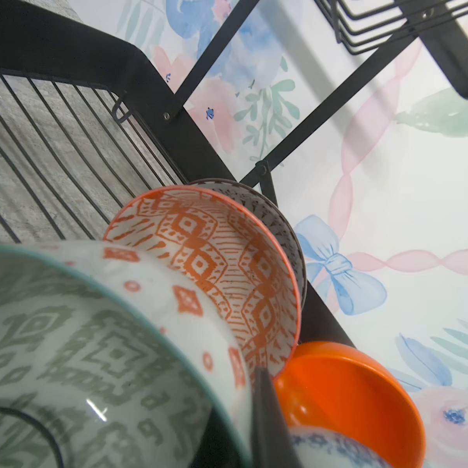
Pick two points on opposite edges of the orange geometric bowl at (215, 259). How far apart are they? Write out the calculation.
Real size ~ 11.0 cm
Edges: (144, 196), (298, 333)
Size in the image = sqrt((298 - 144)**2 + (333 - 196)**2) = 206 px
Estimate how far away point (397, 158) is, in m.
0.282
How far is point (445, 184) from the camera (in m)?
0.275
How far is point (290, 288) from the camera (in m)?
0.140
